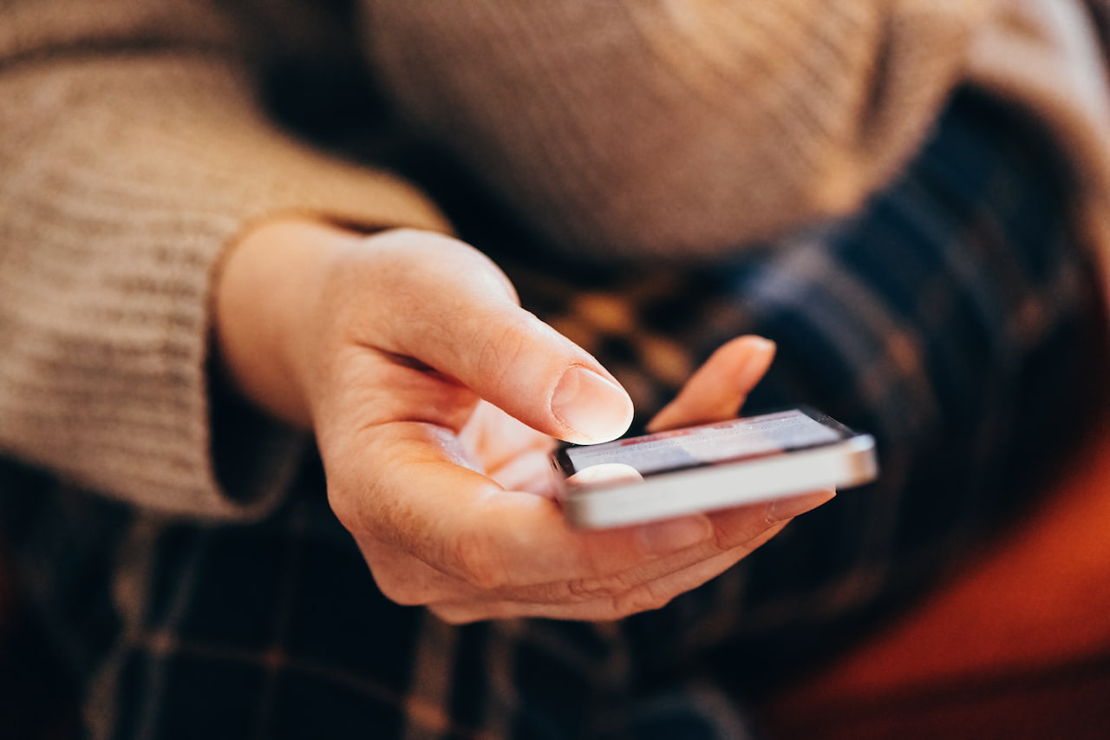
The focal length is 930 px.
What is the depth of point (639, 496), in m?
0.175
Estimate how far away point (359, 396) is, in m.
0.238
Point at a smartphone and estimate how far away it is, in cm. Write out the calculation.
Pixel: (710, 467)
Edges: (559, 489), (872, 444)
Apparent span = √((872 − 559)² + (489 − 444)²) = 316 px
Actual span ≈ 6.2 cm
Distance from the camera = focal length × actual span / apparent span = 930 × 6.2 / 316 = 18.2 cm
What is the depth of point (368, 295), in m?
0.246
